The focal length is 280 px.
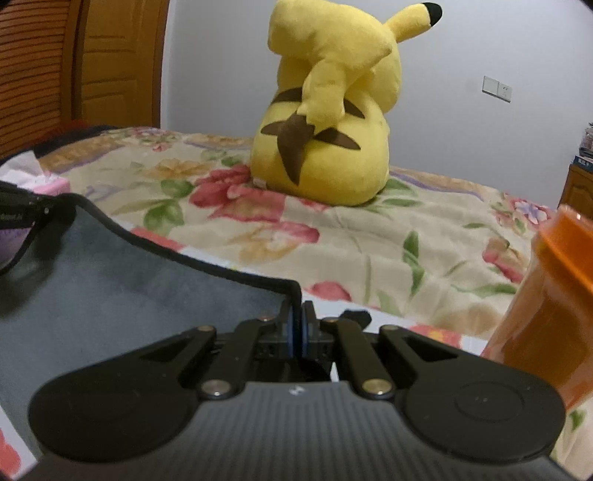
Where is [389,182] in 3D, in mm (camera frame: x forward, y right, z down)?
(540, 189, -125)

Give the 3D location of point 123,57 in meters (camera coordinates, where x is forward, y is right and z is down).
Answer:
(1.050, -1.000, -1.060)

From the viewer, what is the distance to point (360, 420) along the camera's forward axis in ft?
0.148

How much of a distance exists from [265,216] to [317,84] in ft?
0.629

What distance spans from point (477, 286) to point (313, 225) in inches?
8.86

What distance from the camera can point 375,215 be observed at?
380mm

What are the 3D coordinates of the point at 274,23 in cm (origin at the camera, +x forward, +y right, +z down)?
(31.7, -3.8, -33.5)

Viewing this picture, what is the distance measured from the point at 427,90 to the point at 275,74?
30.96 inches

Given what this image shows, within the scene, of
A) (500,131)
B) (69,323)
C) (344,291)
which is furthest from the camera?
(500,131)

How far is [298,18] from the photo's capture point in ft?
0.957

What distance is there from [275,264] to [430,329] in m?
0.160

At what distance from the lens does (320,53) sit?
0.301 metres

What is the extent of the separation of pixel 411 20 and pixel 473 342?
53.3cm

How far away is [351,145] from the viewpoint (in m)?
0.377

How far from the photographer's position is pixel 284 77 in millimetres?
398

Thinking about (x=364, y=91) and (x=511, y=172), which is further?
(x=511, y=172)

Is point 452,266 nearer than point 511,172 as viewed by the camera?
Yes

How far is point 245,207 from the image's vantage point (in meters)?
0.376

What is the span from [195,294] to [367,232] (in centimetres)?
25.2

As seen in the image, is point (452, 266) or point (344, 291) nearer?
point (344, 291)

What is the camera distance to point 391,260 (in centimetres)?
29.9

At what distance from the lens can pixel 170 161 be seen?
551 mm

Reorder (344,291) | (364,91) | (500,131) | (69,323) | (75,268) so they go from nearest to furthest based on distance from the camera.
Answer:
(69,323) → (75,268) → (344,291) → (364,91) → (500,131)
